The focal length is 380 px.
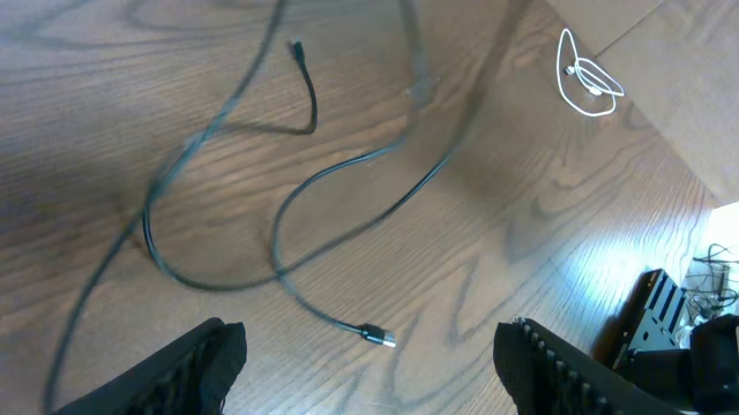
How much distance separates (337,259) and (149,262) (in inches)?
6.51

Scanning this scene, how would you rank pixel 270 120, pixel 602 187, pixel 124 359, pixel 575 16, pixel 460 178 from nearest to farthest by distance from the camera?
pixel 124 359 < pixel 270 120 < pixel 460 178 < pixel 602 187 < pixel 575 16

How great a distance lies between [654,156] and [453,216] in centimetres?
55.8

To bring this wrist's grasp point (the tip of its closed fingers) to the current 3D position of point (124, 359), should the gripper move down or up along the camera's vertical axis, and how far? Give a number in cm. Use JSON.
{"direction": "down", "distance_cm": 7.9}

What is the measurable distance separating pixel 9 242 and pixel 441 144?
0.44m

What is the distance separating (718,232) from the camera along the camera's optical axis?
28.83 inches

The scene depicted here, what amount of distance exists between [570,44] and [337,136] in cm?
63.8

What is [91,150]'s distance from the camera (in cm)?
32.4

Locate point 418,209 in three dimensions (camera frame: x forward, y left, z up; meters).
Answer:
(0.446, -0.055, -0.001)

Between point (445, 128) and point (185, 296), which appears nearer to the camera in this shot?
point (185, 296)

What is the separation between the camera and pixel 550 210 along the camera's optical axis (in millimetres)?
546

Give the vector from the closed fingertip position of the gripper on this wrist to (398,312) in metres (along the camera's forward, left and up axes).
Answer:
(0.287, -0.028, -0.073)

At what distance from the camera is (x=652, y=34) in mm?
735

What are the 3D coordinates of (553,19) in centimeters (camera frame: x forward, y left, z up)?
(80.4, -39.2, 41.0)

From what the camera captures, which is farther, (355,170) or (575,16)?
(575,16)

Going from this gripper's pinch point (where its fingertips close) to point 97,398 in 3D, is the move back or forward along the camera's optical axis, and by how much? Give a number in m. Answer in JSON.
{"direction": "back", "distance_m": 0.037}

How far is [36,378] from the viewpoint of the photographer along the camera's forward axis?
253 millimetres

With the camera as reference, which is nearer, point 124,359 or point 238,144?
point 124,359

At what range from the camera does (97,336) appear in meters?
0.28

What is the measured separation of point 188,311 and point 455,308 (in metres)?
0.27

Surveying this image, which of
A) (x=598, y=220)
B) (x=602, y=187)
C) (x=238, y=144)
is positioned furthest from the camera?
(x=602, y=187)

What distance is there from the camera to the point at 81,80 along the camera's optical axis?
0.34 m

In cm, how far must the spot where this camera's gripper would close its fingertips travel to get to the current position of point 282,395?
25.8

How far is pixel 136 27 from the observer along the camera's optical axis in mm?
389

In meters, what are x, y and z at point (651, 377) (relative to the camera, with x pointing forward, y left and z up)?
(0.420, -0.316, -0.192)

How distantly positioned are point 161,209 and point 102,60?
16.6cm

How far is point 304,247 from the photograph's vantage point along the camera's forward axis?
0.37 metres
